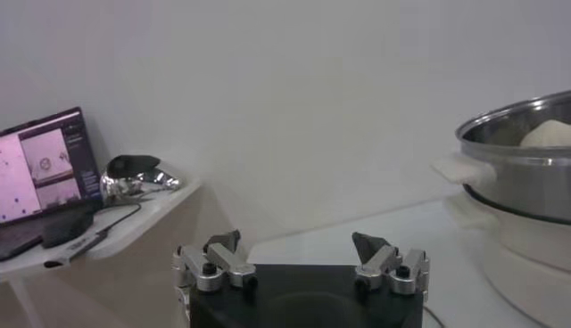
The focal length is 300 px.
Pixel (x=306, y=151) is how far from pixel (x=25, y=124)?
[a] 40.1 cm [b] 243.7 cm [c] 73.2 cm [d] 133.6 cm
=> c
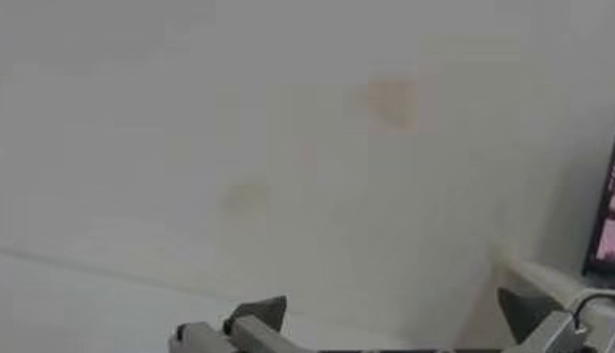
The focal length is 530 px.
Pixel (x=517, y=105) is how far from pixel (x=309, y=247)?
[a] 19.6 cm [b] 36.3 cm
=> b
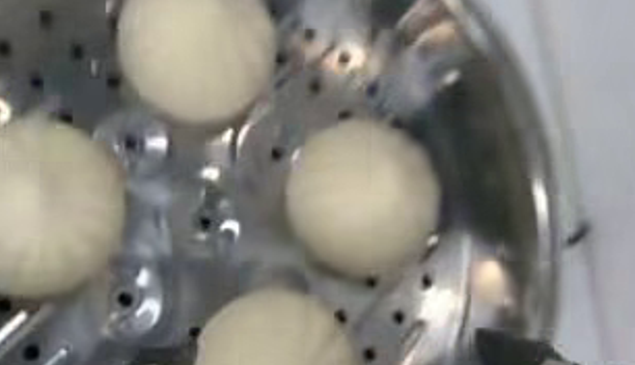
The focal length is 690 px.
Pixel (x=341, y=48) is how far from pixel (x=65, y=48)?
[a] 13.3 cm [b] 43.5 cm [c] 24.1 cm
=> a
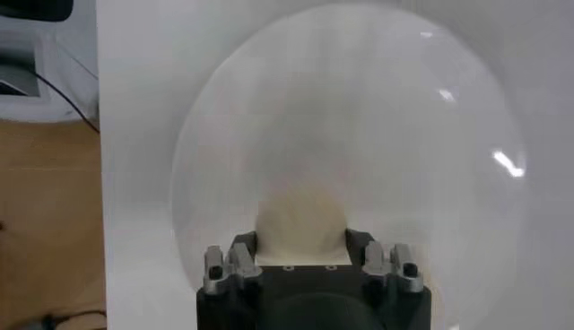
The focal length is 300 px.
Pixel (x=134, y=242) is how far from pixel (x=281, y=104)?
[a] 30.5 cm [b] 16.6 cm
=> b
